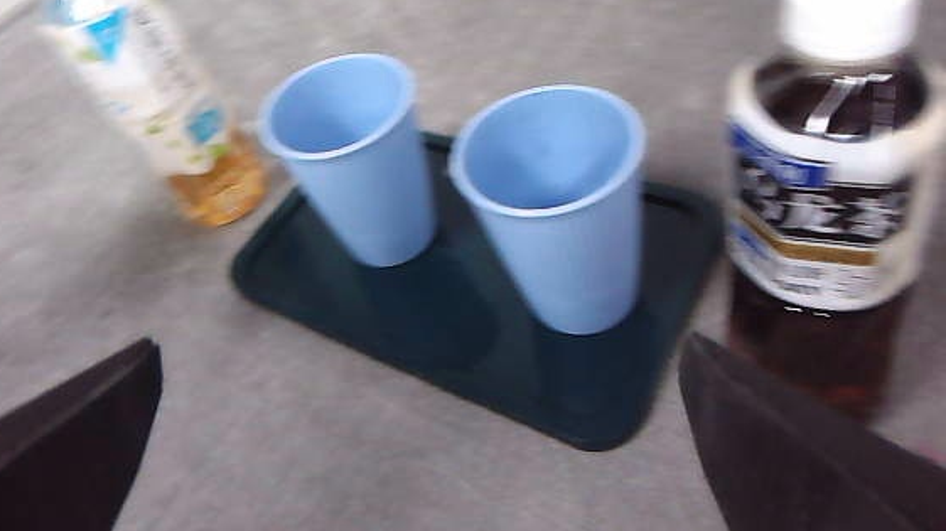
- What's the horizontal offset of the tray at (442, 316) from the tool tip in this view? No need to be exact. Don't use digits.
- Right: twelve millimetres
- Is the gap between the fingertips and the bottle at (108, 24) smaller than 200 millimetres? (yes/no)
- No
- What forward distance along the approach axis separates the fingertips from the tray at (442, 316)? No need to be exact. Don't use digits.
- Two hundred forty-six millimetres
